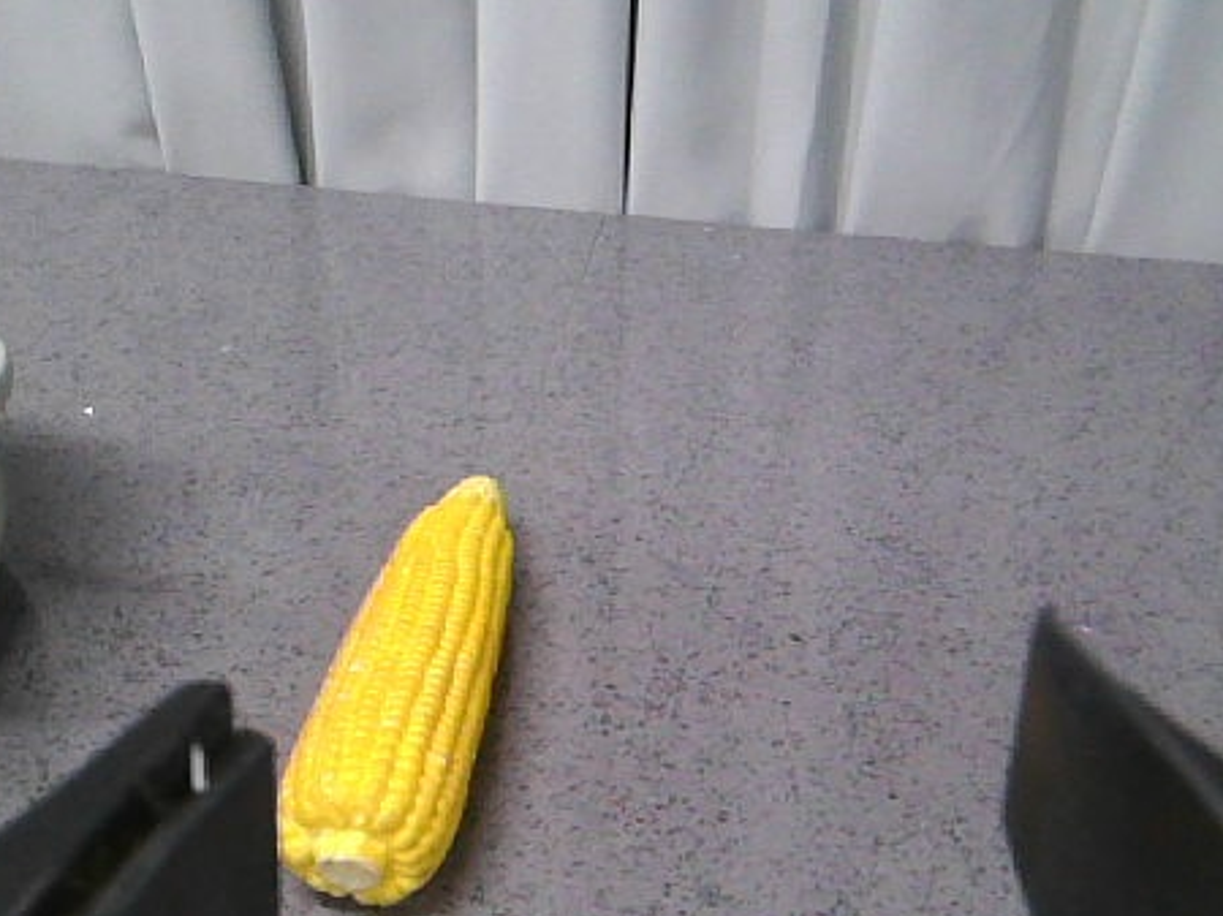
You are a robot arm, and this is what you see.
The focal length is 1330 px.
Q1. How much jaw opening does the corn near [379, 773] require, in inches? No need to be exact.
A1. 2

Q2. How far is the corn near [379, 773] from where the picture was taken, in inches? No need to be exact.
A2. 14

